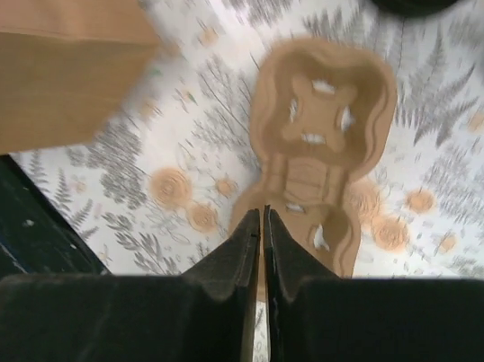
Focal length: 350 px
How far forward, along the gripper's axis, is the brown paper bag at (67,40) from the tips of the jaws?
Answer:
0.080 m
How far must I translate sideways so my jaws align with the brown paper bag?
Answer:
left: 0.097 m
